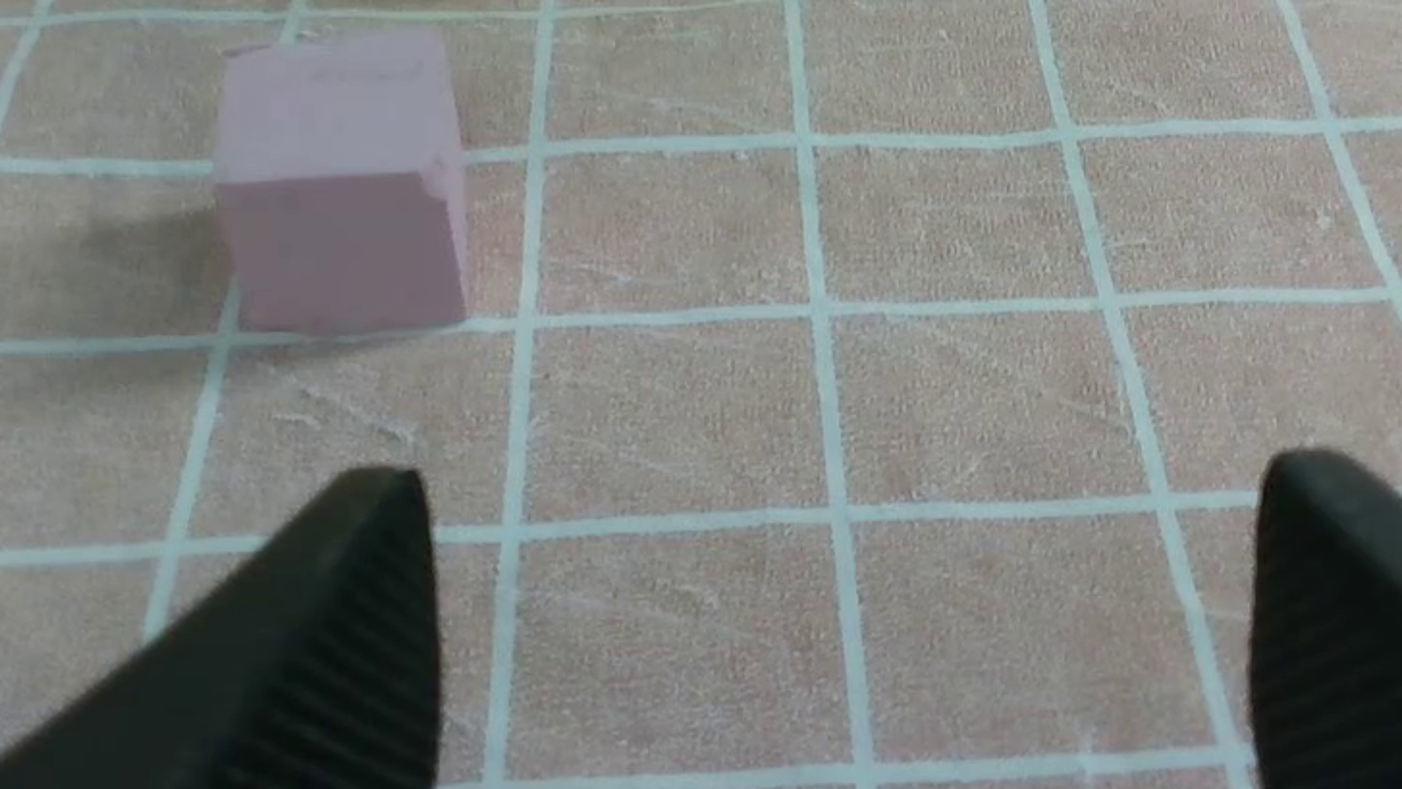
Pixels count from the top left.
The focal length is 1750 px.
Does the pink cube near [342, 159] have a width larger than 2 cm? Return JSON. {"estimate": true}
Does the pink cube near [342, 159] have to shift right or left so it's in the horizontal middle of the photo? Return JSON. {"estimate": "right"}
